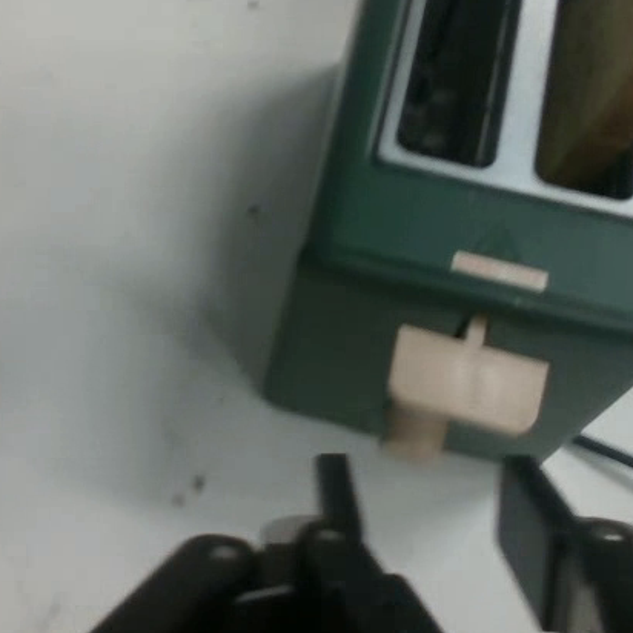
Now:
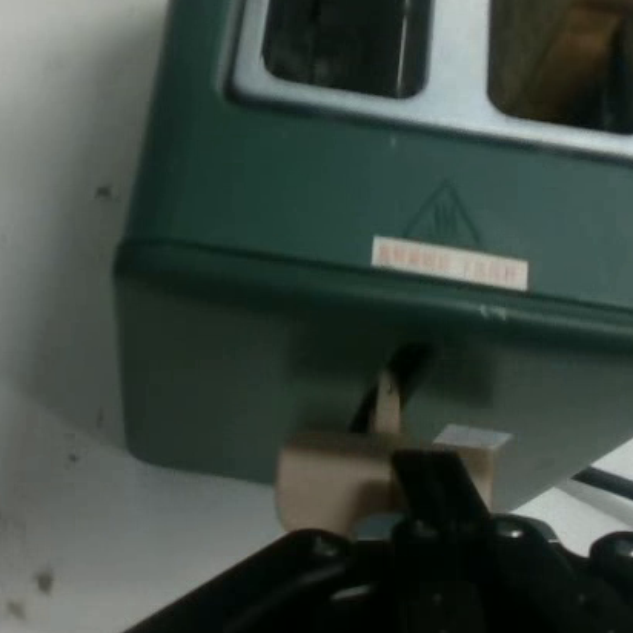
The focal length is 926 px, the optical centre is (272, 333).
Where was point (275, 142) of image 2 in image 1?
[399, 190]
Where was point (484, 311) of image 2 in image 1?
[516, 301]
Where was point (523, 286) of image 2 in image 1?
[542, 288]
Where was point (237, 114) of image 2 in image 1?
[377, 172]
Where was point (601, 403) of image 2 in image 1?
[592, 369]
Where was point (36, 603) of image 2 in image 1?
[192, 498]
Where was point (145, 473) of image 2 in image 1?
[272, 415]
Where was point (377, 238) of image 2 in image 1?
[458, 252]
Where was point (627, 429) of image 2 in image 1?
[612, 392]
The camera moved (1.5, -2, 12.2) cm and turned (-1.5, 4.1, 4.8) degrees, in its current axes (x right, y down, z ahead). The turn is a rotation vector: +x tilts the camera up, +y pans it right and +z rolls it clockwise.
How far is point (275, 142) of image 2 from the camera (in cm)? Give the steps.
In image 1: (399, 190)
Lens distortion: small
Without the rotation = (399, 190) rotated by (1.5, -4.1, -4.8) degrees = (319, 159)
Disparity in x = 319 - 275 = 44 px
Pixels from centre = 319 - 272 = 47 px
Depth = (focal length · move right - pixels from centre · move ahead) / disparity = (926 · 1.5 - 47 · 12.2) / 44 = (1389 - 573.4) / 44 = 815.6 / 44 = 18.5 cm
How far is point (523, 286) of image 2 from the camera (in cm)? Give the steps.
In image 1: (542, 288)
Lens distortion: small
Without the rotation = (542, 288) rotated by (1.5, -4.1, -4.8) degrees = (466, 245)
Disparity in x = 466 - 523 = -57 px
Pixels from centre = 466 - 272 = 194 px
Depth = (focal length · move right - pixels from centre · move ahead) / disparity = (926 · 1.5 - 194 · 12.2) / (-57) = (1389 - 2366.8) / (-57) = -977.8 / (-57) = 17.2 cm
